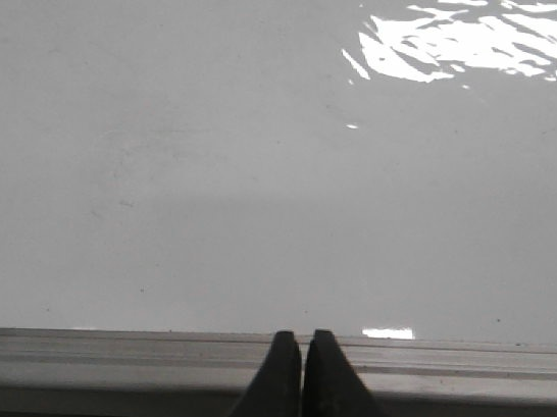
**Question:** what's the forward distance to the rail at pixel (130, 352) from the fingertips along the tool axis
**Answer:** 55 mm

**Question:** Which direction and how far sideways to align the fingertips with the rail at pixel (130, 352)?
**Answer:** left 60 mm

